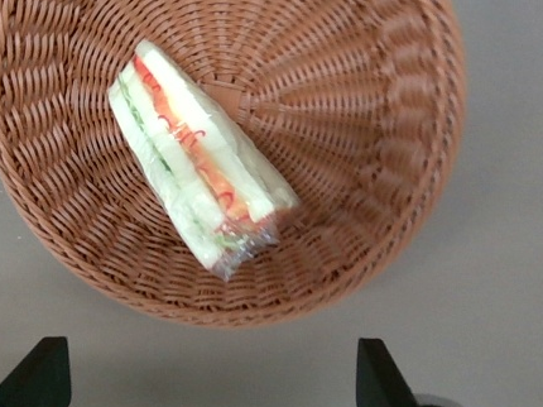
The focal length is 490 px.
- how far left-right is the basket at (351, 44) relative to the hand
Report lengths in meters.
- right 0.077 meters
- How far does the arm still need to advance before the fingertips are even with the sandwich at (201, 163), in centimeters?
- ~10.4 centimeters
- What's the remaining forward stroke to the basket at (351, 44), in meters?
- ~0.178 meters
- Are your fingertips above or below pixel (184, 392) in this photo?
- above
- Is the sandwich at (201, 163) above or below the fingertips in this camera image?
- above
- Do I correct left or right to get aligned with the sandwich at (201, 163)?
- left
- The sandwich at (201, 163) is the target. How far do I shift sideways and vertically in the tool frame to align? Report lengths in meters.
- left 0.015 meters and up 0.049 meters
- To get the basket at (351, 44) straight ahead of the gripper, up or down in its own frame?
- up
